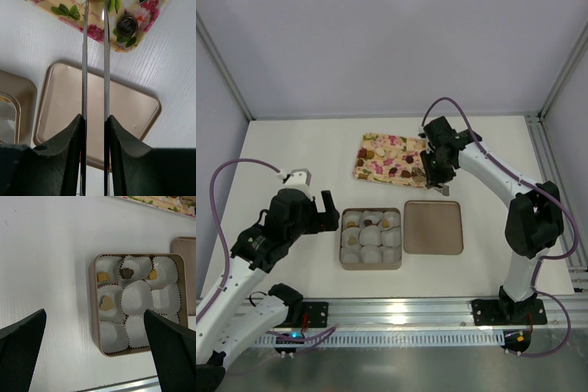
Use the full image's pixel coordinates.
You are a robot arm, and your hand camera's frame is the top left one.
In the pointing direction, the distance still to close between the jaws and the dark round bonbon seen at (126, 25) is 10.7 centimeters.
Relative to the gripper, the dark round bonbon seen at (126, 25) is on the right.
